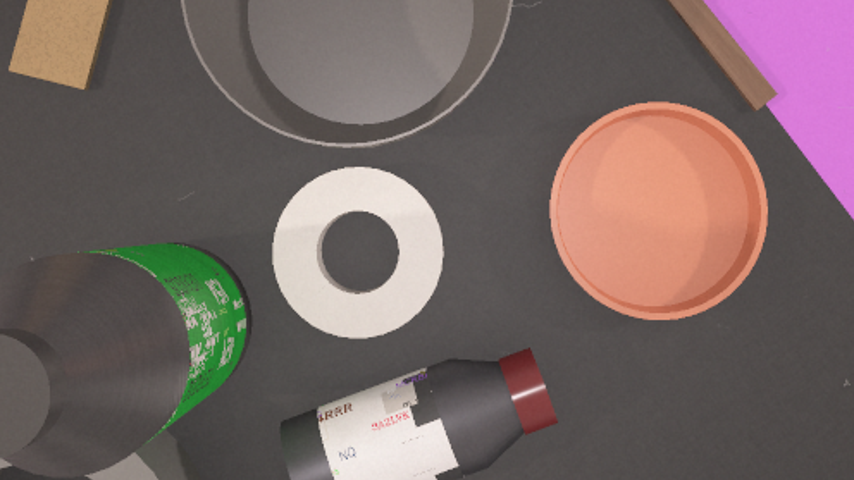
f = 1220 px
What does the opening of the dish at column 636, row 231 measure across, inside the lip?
roughly 3.1 inches
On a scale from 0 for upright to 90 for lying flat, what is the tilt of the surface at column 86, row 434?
roughly 26 deg
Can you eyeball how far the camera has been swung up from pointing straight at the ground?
roughly 2 deg
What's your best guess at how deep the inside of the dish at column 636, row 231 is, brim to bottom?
roughly 0.5 inches
